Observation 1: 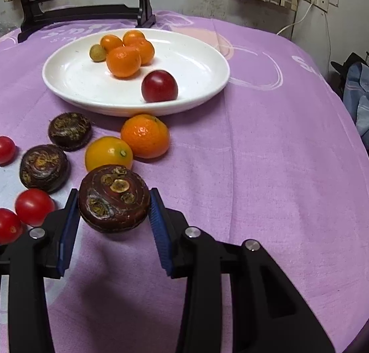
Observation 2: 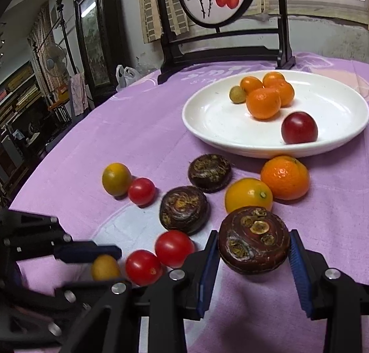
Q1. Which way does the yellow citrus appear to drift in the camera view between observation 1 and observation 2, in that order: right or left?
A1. right

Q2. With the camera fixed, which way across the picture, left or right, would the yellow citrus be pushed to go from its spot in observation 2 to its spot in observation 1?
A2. left

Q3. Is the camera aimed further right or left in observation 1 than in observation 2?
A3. right

